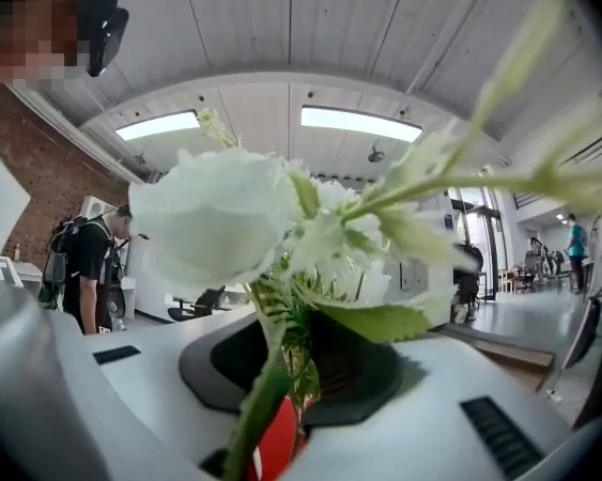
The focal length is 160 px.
The range offset of point (364,179) beyond point (370,91) is 1.77 meters.
From point (214,104) to point (364,179) it is 2.62 meters.
From the viewpoint of this photo, point (199,143) is 1.90 meters away.
